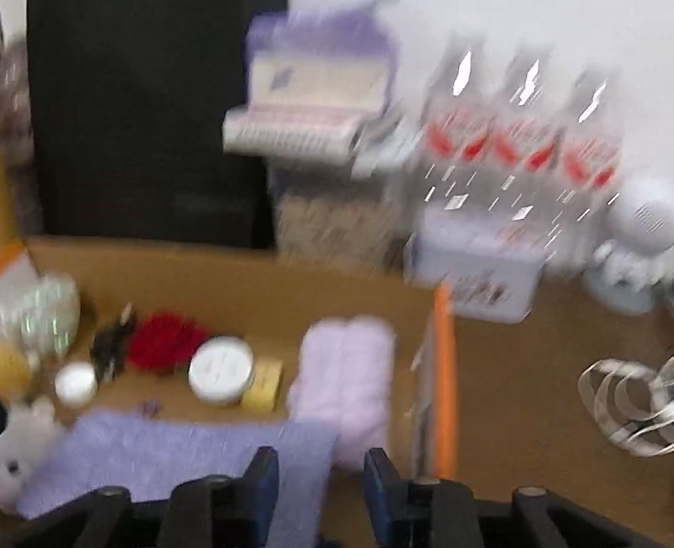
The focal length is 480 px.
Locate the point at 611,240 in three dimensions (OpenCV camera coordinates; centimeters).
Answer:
(27.2, -4.2, 42.7)

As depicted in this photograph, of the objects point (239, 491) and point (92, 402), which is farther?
point (92, 402)

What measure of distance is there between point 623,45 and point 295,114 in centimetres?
31.8

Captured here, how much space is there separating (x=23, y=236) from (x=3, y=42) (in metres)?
0.227

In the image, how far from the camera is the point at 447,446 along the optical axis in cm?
18.3

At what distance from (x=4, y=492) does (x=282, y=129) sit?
10.95 inches

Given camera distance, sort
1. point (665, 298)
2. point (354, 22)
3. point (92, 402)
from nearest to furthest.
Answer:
point (92, 402), point (354, 22), point (665, 298)

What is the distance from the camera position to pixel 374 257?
0.398 m

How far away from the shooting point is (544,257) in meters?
0.363

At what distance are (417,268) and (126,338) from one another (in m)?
0.229

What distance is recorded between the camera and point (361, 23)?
0.307m

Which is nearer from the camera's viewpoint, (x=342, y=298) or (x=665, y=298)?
(x=342, y=298)

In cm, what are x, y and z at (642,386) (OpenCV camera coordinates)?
(23.8, 7.8, 31.4)

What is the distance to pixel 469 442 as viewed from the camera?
0.275 meters

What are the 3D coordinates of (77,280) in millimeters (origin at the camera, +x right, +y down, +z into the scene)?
(-198, 0, 334)

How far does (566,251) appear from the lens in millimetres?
450

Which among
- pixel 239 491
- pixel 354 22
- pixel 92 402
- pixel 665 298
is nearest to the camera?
pixel 239 491

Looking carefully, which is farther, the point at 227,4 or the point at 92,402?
the point at 227,4

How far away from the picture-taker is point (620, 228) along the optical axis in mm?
403

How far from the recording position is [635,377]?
32.0 centimetres

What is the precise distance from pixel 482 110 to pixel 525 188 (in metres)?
0.080

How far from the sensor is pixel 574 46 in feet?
1.237

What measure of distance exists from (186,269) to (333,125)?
0.138m
